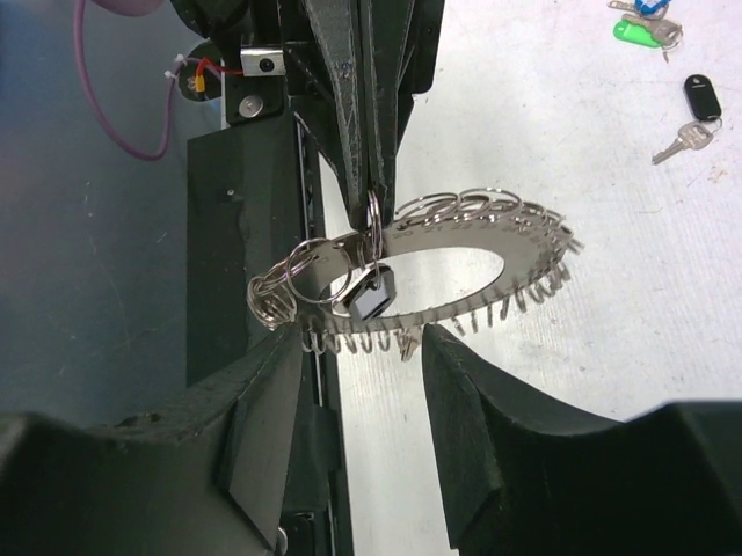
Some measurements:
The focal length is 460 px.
To be level with the dark key @ [699, 89], the gripper must still advance 12.0 in.
To be in line with the dark key @ [699, 89], the fingertips should slide 11.7 in to the right.
